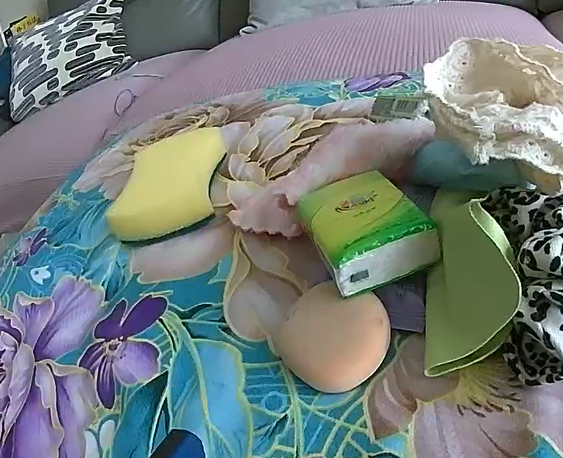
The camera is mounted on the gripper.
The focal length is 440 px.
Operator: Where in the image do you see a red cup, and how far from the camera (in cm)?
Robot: Not found.
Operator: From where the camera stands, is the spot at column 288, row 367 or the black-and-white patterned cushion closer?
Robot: spot at column 288, row 367
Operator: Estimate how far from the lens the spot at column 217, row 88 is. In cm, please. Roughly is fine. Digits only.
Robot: 60
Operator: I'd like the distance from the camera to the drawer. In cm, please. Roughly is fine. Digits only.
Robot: Drawer not visible.
